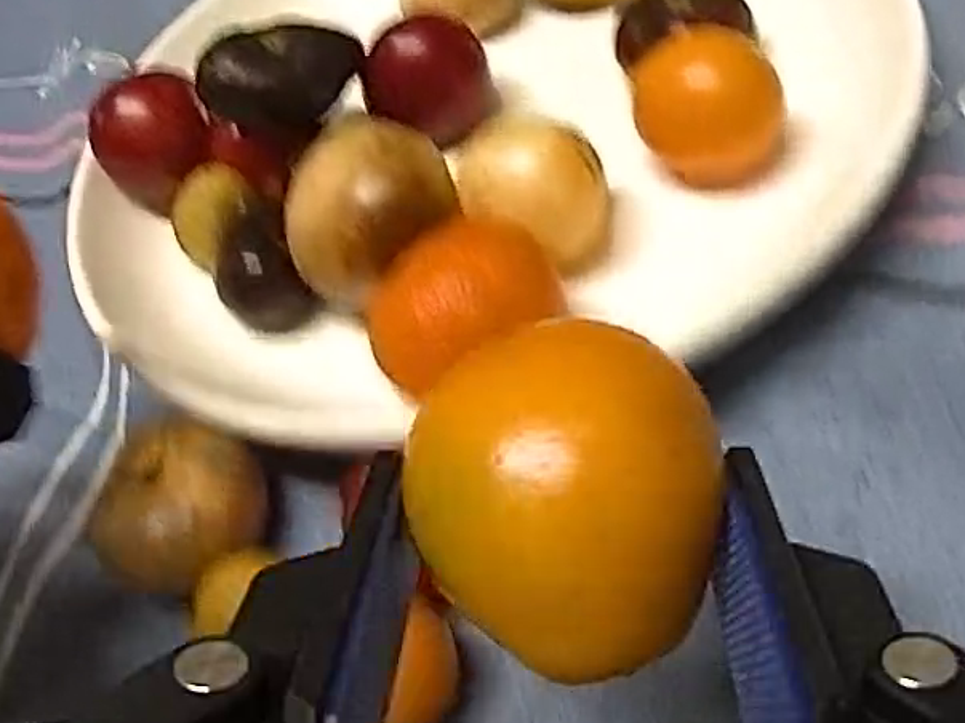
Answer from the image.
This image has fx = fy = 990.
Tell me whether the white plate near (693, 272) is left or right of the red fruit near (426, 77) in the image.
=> Right
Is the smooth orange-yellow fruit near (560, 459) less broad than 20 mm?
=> Nope
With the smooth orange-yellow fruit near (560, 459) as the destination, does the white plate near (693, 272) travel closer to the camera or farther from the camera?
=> Closer
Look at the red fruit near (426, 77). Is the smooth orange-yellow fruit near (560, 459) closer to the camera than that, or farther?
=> Closer
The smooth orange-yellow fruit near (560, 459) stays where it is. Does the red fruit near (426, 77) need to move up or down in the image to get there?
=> Down
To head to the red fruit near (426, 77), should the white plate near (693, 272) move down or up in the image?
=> Up
